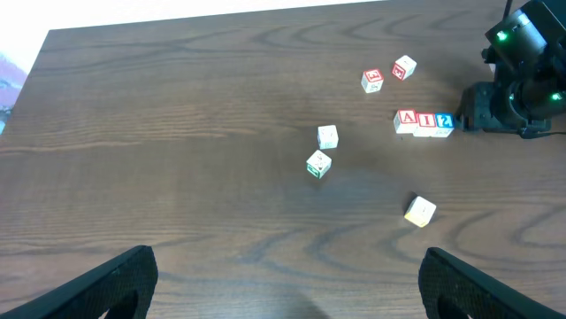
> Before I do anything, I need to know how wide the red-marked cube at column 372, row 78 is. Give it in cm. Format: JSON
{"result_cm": 4.2}
